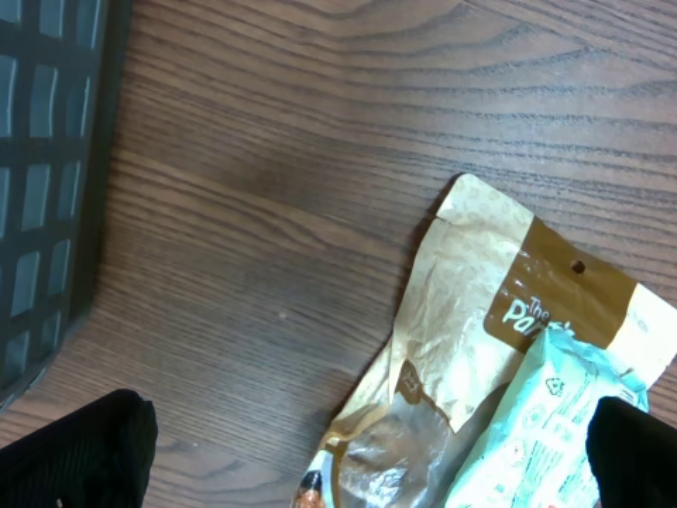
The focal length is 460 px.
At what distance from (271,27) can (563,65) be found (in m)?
0.147

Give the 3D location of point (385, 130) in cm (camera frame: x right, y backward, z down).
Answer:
(2.5, -23.5, -6.3)

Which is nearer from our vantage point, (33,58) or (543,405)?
(33,58)

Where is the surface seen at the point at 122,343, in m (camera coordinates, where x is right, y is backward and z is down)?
(-0.128, -0.279, 0.053)

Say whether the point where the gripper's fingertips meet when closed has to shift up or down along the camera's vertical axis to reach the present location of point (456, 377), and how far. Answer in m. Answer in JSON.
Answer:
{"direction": "down", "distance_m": 0.026}

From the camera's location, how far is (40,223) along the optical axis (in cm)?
19.0

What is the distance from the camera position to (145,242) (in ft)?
0.862

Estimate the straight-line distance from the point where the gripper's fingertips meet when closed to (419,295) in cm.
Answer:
14.0

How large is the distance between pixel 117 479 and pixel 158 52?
0.216 metres

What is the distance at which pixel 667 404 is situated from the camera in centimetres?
24.9

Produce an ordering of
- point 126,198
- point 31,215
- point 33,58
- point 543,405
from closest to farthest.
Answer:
point 33,58, point 31,215, point 543,405, point 126,198

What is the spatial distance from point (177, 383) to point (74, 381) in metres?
0.066

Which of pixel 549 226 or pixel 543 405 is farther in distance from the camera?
pixel 549 226

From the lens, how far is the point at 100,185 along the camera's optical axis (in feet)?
0.830

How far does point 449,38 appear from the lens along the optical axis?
22.3 centimetres

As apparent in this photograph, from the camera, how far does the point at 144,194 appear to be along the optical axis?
25.7 cm

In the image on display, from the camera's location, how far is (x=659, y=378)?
0.809 ft

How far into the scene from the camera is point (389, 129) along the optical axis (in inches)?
9.24

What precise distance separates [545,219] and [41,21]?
9.09 inches

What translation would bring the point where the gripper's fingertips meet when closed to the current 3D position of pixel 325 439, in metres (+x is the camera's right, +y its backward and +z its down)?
(-0.012, -0.153, 0.066)

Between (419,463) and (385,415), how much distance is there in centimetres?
3.0

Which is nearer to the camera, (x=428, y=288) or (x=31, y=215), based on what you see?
(x=31, y=215)

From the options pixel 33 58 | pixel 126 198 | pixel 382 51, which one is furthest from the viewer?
pixel 126 198

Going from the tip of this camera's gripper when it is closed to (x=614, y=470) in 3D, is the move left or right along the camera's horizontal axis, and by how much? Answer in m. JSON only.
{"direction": "right", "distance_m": 0.047}

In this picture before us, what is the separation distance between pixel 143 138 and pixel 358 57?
0.122 m

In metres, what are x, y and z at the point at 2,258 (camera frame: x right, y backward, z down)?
(-0.121, -0.171, 0.002)

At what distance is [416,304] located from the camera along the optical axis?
23.2 cm
